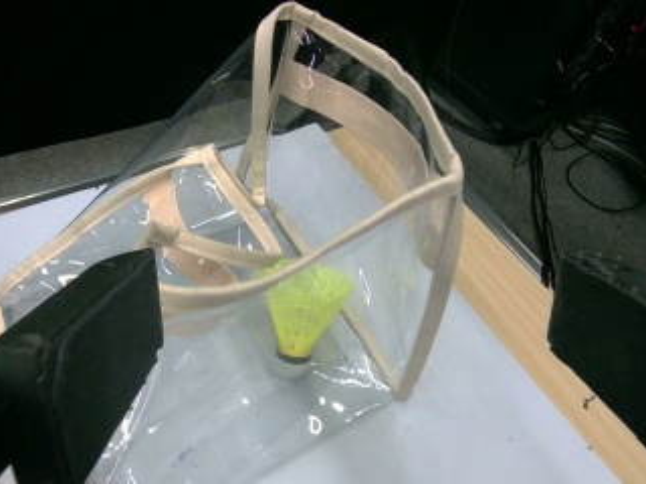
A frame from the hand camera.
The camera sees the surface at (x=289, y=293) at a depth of 0.294 m.
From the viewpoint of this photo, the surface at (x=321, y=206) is 0.433 m away.
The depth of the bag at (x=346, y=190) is 0.449 m.
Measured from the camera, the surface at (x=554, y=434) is 0.322 m away.
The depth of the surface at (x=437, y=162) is 0.202 m.
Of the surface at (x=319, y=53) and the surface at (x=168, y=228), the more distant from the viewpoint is the surface at (x=319, y=53).
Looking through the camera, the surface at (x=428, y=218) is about 0.203 m away.
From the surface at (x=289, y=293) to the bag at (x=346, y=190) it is 0.184 m.
